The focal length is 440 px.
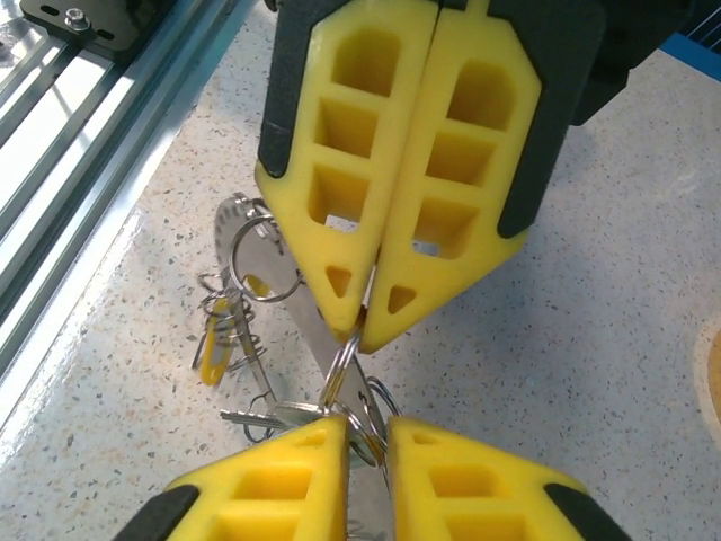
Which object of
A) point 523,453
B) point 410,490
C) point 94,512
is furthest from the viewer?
point 523,453

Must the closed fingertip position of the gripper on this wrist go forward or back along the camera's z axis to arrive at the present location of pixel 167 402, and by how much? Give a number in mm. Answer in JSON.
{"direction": "forward", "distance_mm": 138}

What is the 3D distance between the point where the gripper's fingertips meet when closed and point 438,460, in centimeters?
2.5

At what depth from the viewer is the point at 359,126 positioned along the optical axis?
79 mm

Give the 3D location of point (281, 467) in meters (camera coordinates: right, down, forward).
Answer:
(-0.013, 0.031, 0.071)

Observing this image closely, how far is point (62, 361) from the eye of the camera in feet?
0.73

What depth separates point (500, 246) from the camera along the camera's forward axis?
0.08m

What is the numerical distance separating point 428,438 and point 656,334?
1.174 feet

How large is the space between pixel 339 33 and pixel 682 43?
70.0 centimetres

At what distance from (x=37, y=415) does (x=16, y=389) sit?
0.02 m

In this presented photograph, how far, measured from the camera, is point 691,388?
1.135ft

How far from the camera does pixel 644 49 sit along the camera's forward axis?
0.326 feet

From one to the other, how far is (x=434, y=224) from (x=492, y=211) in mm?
12

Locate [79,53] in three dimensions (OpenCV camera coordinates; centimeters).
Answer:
(-18.8, -14.7, 28.9)

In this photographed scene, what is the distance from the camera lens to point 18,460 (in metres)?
0.20

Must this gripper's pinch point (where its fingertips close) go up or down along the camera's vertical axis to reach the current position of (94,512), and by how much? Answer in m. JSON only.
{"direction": "down", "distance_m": 0.077}

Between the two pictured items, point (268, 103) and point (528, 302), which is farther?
point (528, 302)

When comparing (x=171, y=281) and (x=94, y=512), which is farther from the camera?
(x=171, y=281)

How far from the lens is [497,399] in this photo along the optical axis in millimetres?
291

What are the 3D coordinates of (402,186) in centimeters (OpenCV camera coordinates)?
(0.7, -1.6, 7.8)

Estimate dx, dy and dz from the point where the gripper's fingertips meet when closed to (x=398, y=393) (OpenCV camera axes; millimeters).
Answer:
(21, 39, 179)

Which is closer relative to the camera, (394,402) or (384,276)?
(384,276)

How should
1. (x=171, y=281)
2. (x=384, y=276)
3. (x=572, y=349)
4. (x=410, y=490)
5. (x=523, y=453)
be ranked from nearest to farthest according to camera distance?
(x=410, y=490), (x=384, y=276), (x=171, y=281), (x=523, y=453), (x=572, y=349)

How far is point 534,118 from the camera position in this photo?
7.4cm

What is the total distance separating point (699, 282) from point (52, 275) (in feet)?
1.64

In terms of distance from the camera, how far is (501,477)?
0.07 meters

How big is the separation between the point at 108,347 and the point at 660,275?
42.5 centimetres
